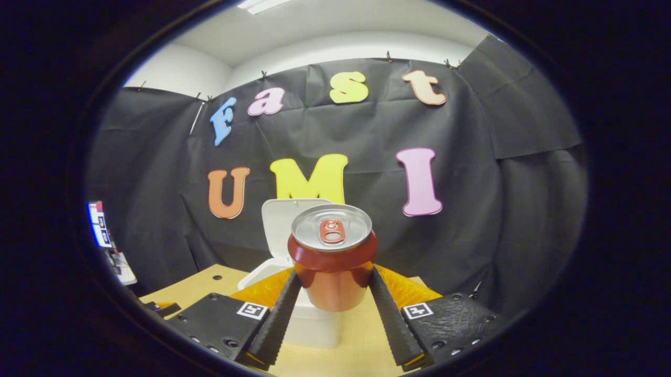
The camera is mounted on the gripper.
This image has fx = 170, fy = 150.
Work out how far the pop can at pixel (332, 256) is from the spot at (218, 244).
0.984m.
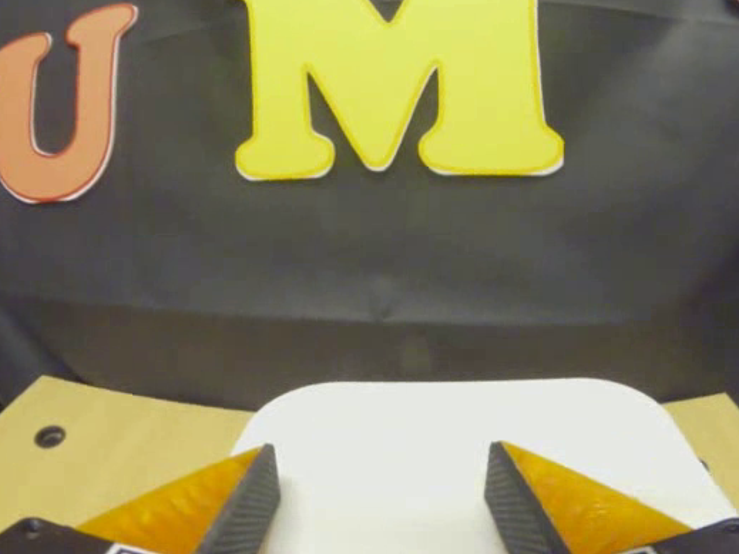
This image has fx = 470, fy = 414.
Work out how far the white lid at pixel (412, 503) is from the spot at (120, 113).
0.557m.
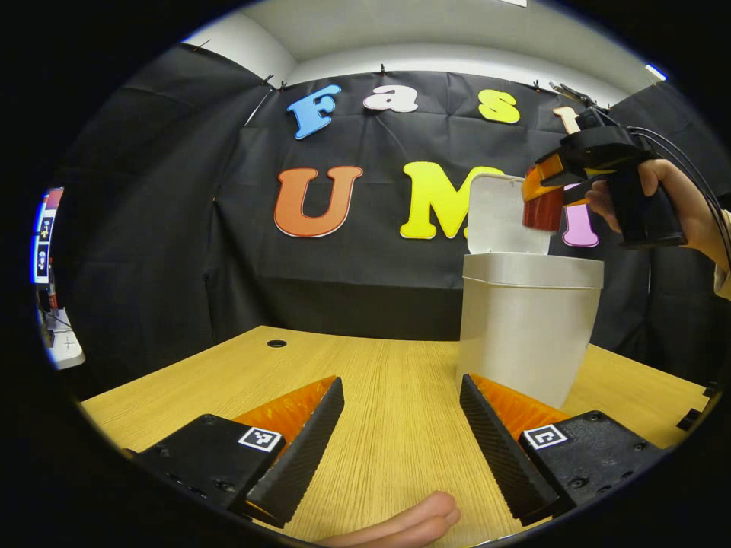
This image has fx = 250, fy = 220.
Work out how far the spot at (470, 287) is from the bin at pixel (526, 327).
0.125m.
